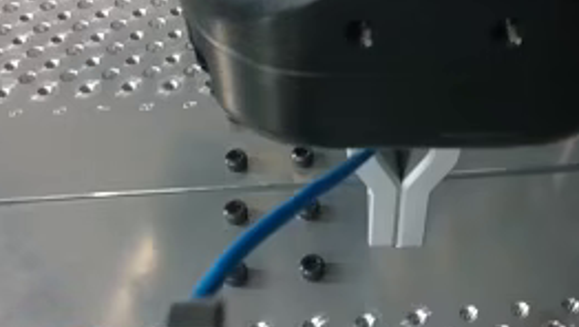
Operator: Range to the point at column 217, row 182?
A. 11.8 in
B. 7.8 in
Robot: A. 11.8 in
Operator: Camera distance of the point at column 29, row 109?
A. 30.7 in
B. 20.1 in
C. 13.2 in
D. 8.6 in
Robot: C. 13.2 in
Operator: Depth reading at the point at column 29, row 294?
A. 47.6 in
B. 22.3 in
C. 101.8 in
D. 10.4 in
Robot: D. 10.4 in
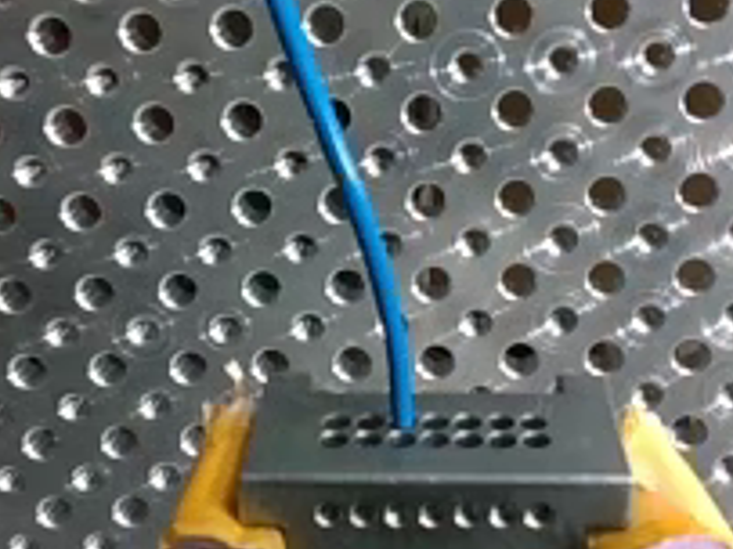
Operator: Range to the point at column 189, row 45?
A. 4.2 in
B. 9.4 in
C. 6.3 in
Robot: B. 9.4 in
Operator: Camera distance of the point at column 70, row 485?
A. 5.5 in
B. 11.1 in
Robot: B. 11.1 in
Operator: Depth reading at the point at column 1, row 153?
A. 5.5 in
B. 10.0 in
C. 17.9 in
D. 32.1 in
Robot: B. 10.0 in
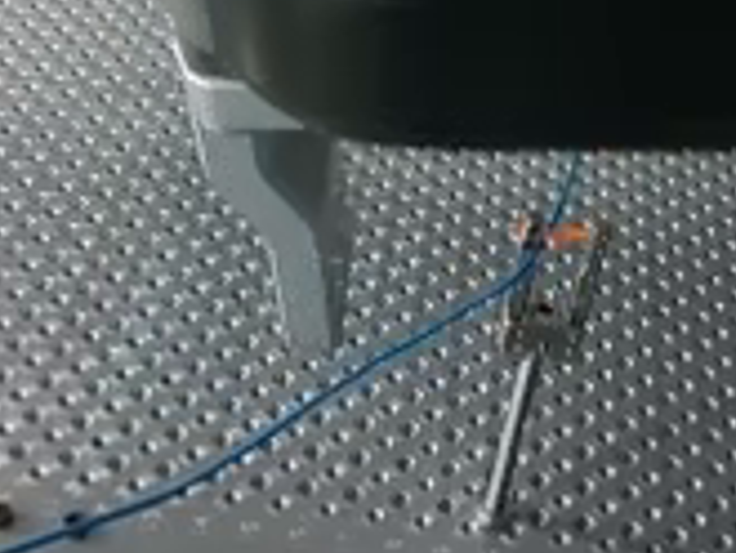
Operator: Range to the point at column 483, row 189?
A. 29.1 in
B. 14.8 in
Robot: A. 29.1 in
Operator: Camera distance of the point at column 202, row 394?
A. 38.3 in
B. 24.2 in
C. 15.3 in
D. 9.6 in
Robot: B. 24.2 in
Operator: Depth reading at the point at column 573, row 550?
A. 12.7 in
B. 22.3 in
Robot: B. 22.3 in
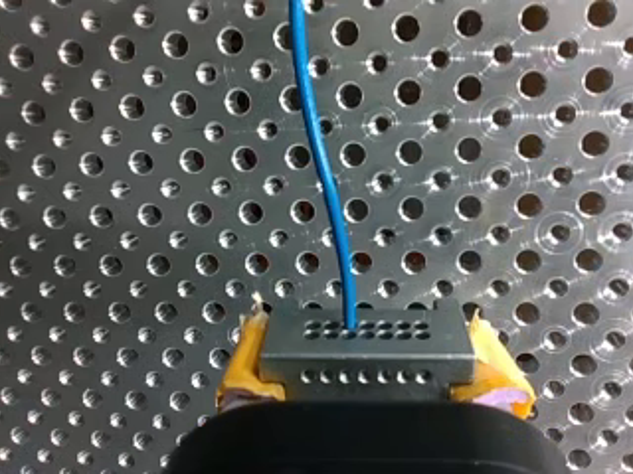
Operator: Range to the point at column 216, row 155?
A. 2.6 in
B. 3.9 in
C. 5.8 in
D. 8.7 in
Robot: D. 8.7 in
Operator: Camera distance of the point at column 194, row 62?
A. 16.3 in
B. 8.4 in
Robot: B. 8.4 in
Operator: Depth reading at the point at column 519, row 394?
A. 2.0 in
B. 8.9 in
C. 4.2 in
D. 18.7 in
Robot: C. 4.2 in
